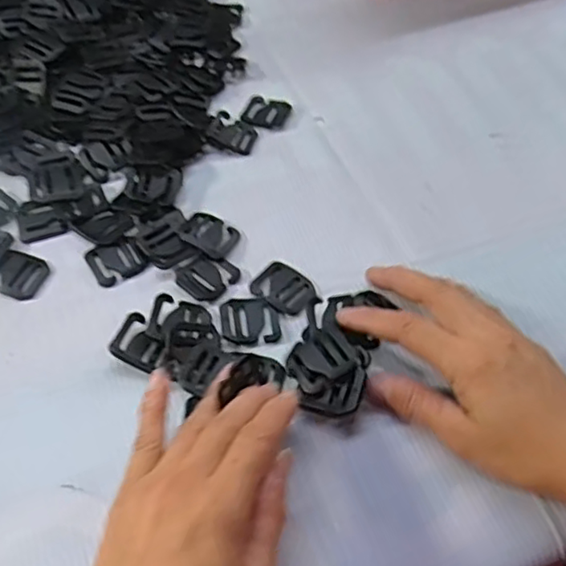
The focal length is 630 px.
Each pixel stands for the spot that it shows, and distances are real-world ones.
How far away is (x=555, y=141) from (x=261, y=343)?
289mm

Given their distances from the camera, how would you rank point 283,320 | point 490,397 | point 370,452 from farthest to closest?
point 283,320 → point 370,452 → point 490,397

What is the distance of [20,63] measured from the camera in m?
0.463

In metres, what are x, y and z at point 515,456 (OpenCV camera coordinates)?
(0.108, 0.081, 0.296)

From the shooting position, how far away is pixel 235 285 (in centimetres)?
38.6

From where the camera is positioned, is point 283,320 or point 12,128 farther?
point 12,128

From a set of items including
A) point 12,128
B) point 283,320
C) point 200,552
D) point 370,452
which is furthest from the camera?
point 12,128

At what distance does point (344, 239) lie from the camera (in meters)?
0.411

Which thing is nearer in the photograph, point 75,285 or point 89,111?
point 75,285

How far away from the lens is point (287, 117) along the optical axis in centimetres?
47.6

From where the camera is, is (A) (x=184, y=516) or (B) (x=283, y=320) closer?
(A) (x=184, y=516)

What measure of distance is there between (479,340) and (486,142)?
217 millimetres

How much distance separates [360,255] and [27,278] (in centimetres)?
20.8

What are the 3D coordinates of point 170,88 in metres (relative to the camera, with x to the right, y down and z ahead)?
(-0.084, -0.146, 0.466)

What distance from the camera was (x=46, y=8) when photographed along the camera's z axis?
0.496m

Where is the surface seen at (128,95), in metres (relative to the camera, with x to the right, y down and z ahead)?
(-0.113, -0.137, 0.456)

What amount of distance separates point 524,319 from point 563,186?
12.8cm

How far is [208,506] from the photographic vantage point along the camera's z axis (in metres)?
0.253

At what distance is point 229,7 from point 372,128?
185 millimetres

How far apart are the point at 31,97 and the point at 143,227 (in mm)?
151

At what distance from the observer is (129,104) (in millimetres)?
452

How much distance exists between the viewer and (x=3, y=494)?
31.1cm

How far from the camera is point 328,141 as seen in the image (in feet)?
1.523
